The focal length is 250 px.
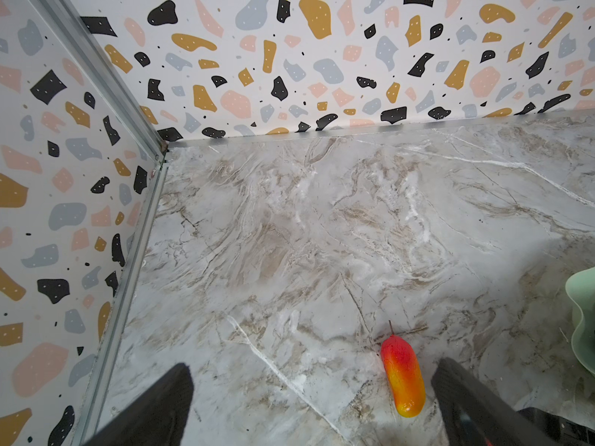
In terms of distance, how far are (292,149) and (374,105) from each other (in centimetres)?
19.3

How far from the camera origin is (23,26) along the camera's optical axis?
14.22 inches

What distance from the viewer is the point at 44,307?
349 millimetres

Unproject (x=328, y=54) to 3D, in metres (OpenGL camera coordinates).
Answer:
(0.057, 0.278, -0.450)

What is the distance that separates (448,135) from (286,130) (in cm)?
34.4

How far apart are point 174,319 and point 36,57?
1.264 ft

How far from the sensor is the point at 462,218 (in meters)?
0.41

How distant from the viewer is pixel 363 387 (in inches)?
12.12

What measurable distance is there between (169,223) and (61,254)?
144 millimetres

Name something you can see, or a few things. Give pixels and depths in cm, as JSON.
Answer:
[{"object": "pale green fruit bowl", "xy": [585, 277], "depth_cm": 28.4}]

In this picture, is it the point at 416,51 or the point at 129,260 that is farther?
the point at 129,260

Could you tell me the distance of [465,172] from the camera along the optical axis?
453mm

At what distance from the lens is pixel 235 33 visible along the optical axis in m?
0.43

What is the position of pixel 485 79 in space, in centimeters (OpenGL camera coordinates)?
(37.5, 26.5, -48.1)

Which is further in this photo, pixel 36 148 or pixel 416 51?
pixel 416 51

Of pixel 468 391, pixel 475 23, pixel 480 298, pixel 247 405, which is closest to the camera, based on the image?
pixel 468 391

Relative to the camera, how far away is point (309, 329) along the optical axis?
0.35 m

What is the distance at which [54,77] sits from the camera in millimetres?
394
